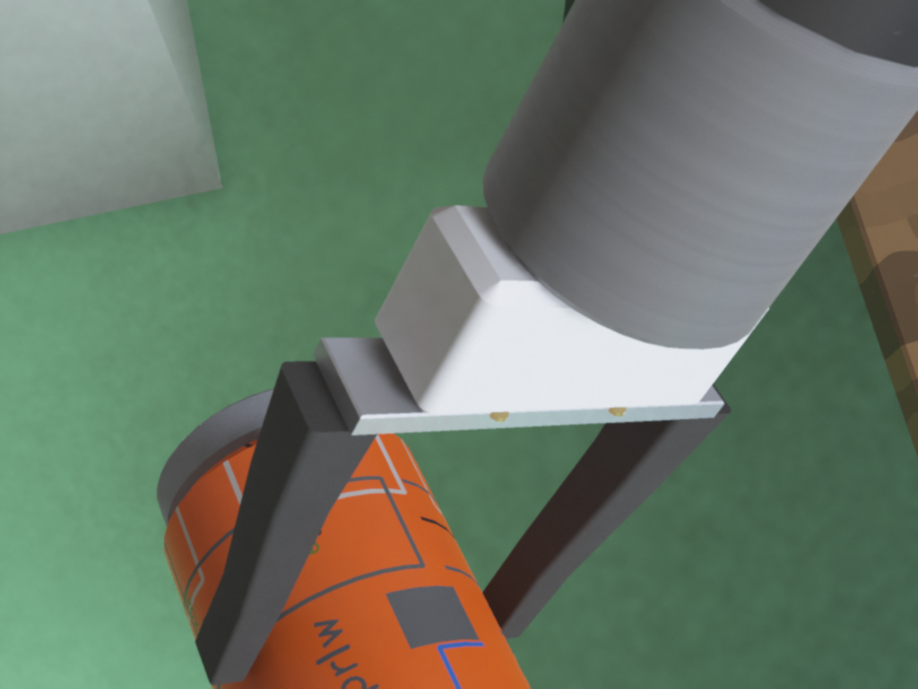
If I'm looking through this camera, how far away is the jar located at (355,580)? 35.5 cm
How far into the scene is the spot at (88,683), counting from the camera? 144.7 cm
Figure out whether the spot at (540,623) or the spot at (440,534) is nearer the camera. the spot at (440,534)
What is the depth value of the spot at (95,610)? 147.1 cm
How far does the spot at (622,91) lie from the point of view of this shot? 24.6 cm
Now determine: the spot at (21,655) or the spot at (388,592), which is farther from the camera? the spot at (21,655)
